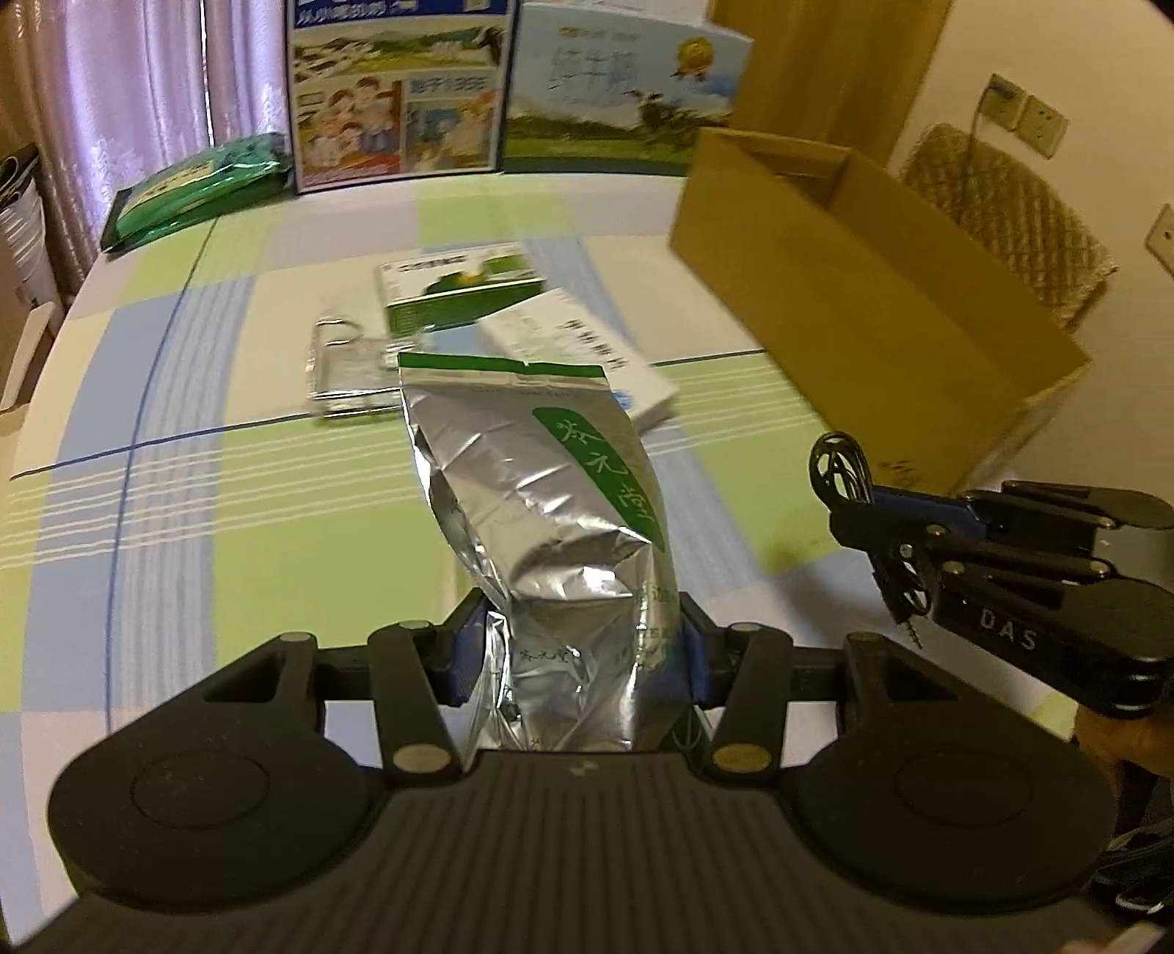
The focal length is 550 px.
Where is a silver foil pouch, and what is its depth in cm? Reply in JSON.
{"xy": [543, 505], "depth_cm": 13.2}
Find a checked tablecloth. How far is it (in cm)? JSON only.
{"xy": [219, 456], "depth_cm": 28.1}
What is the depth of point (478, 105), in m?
0.461
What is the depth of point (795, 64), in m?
0.631
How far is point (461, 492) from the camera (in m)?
0.136
